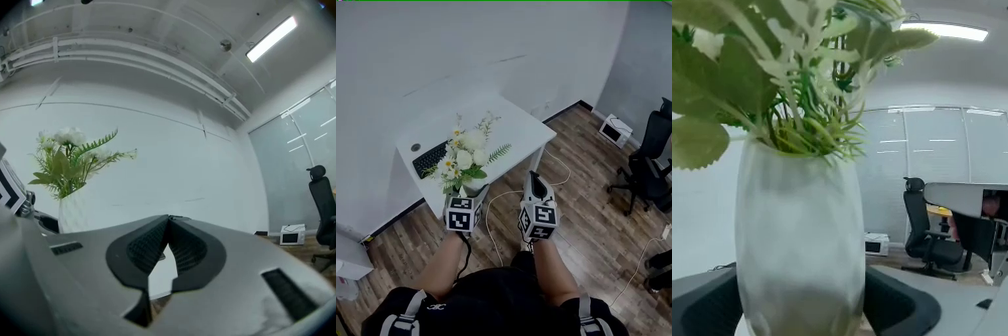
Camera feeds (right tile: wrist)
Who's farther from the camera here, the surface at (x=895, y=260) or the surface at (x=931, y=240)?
The surface at (x=895, y=260) is further.
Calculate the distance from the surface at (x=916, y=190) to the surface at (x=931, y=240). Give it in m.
roughly 0.63 m
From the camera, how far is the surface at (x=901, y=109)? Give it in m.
The surface at (x=901, y=109) sits about 2.96 m away.
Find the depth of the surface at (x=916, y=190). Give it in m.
I'd say 1.87 m.
